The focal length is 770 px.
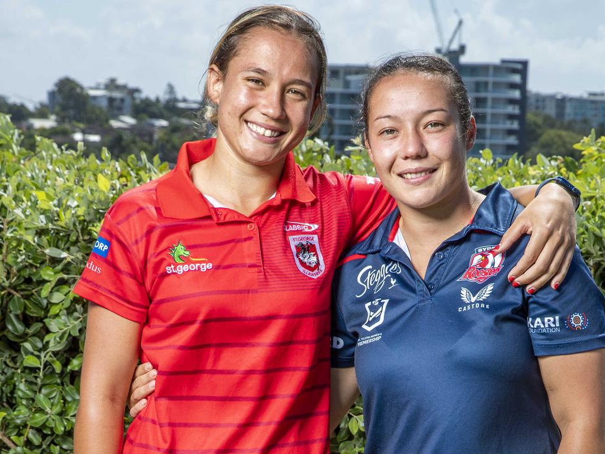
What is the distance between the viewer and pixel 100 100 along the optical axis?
72.4 meters

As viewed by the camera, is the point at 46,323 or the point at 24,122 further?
the point at 24,122

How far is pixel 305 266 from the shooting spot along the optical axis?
6.35ft

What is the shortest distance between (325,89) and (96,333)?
2.93 ft

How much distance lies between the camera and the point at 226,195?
199cm

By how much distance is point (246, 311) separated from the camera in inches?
71.9

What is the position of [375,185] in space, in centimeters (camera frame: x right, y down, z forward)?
(22, -12, 228)

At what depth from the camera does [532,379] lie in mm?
1708

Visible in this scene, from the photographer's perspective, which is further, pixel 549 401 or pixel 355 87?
pixel 355 87

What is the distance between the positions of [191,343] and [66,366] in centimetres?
111

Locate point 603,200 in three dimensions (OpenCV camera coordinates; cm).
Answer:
(119, -11, 303)

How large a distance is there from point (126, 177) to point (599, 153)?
7.38ft

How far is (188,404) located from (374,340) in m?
0.47

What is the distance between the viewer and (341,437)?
8.74ft

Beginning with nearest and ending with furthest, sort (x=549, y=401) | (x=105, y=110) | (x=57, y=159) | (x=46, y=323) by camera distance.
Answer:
(x=549, y=401)
(x=46, y=323)
(x=57, y=159)
(x=105, y=110)

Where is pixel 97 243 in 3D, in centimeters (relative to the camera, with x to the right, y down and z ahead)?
(-50, 4, 189)

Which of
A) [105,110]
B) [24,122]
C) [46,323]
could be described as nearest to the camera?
[46,323]

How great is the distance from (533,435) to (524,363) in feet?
0.55

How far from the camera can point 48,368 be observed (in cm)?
270

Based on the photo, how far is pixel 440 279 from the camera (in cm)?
181

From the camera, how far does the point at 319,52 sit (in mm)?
2054

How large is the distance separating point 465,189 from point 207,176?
2.20 ft

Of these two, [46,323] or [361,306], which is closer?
[361,306]
